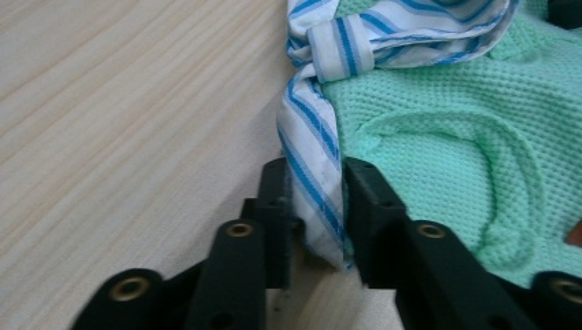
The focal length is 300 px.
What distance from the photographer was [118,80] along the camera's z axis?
0.429 ft

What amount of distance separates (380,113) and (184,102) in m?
0.082

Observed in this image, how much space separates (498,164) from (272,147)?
3.53 inches

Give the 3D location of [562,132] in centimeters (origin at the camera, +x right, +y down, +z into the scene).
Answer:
(9.8, -1.2, 10.7)

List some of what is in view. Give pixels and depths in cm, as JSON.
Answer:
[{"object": "green knit", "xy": [446, 124], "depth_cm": 11.8}, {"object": "striped cloth", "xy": [310, 129], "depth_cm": 8.3}]

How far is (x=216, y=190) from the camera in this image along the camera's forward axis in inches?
4.51

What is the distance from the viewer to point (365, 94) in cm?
11.2

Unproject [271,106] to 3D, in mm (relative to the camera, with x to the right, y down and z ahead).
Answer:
(-9, -25, 129)

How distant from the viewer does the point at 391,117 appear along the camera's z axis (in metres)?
0.116

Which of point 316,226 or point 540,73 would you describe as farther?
point 540,73

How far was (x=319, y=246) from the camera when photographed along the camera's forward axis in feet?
0.272

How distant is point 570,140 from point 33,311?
0.634 feet

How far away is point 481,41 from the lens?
0.344 feet

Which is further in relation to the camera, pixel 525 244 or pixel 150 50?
pixel 150 50

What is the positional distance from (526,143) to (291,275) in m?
0.100

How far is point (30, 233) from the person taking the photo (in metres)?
0.106

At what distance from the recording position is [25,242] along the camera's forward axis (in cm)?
10.5

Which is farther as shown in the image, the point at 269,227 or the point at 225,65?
the point at 225,65
